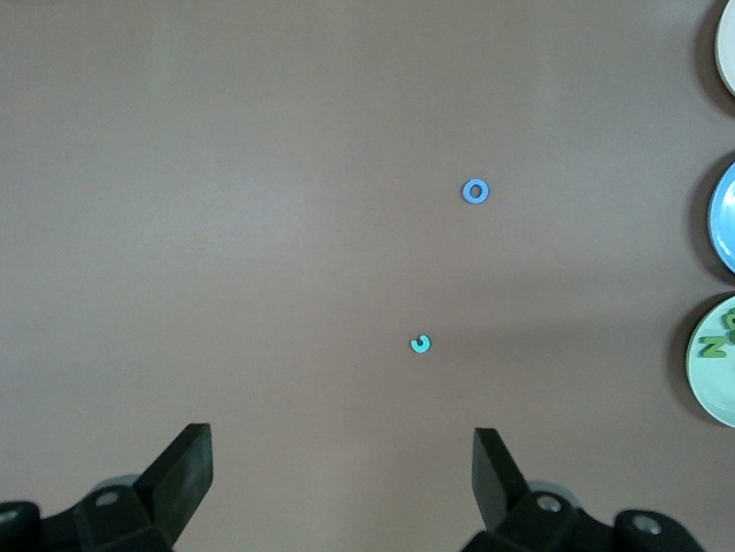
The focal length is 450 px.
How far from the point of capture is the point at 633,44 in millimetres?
591

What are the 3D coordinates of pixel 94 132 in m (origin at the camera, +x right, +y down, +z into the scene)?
(-0.382, -0.204, 0.609)

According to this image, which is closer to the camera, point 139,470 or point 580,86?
point 580,86

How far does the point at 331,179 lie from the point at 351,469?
415 mm

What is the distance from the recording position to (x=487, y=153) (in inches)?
23.83

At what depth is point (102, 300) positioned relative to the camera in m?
0.629

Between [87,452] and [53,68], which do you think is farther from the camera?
[87,452]

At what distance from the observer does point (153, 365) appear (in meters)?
0.636

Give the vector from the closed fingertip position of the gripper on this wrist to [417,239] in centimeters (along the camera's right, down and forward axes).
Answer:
(7.4, -11.9, 45.2)

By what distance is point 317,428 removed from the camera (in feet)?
2.102

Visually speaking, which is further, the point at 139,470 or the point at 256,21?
the point at 139,470

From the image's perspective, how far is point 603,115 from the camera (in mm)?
599

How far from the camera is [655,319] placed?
62.2cm

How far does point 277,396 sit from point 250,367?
0.056 meters

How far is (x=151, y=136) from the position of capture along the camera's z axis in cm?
60.8

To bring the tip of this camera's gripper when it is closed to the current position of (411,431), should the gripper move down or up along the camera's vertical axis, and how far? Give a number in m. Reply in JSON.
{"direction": "down", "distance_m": 0.155}

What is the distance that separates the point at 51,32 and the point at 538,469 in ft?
2.988

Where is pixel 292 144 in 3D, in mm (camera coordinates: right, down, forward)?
(-108, -186, 607)

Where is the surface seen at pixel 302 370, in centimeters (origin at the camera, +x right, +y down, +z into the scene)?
(-9.7, 12.8, 63.4)

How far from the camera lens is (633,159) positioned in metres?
0.604

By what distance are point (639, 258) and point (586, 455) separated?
293 millimetres

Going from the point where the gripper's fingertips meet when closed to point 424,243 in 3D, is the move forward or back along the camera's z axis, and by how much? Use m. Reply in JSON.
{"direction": "forward", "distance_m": 0.452}

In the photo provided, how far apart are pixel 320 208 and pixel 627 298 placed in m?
0.446

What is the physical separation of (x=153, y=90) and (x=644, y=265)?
720 mm

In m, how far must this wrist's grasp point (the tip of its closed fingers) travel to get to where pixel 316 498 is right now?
0.554
